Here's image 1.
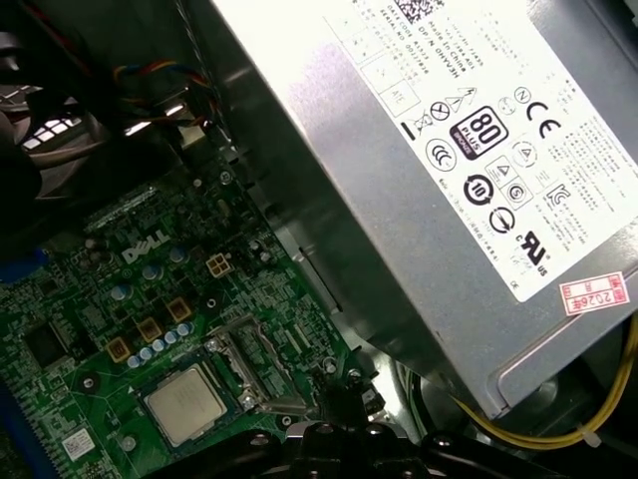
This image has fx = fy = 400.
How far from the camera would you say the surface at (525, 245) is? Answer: In this image, the depth of the surface at (525, 245) is roughly 0.085 m.
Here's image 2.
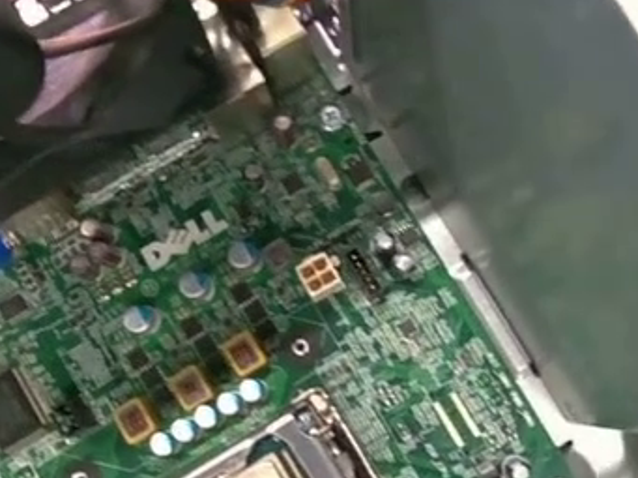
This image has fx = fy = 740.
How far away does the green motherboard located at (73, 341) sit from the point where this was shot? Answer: The green motherboard located at (73, 341) lies at roughly 0.225 m from the camera.
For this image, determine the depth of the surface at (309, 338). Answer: In camera coordinates, the surface at (309, 338) has a depth of 0.220 m.
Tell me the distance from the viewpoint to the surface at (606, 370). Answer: The z-distance from the camera to the surface at (606, 370) is 0.157 m.
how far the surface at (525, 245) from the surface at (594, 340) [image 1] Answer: The segment joining the surface at (525, 245) and the surface at (594, 340) has a length of 0.025 m.
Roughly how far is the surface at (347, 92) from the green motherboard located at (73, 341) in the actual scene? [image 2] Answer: The surface at (347, 92) and the green motherboard located at (73, 341) sit about 0.116 m from each other.
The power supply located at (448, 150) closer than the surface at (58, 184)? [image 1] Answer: Yes.
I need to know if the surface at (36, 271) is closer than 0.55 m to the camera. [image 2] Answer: Yes.
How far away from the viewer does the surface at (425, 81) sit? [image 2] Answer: The surface at (425, 81) is at a depth of 0.174 m.
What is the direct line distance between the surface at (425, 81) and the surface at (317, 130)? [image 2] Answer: The straight-line distance between the surface at (425, 81) and the surface at (317, 130) is 0.065 m.
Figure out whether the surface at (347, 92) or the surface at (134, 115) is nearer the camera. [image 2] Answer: Measured from the camera, the closer of the surface at (134, 115) and the surface at (347, 92) is the surface at (134, 115).
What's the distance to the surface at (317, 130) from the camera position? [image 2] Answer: The surface at (317, 130) sits 0.234 m from the camera.
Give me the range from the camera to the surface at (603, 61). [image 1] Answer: The camera depth at the surface at (603, 61) is 0.092 m.
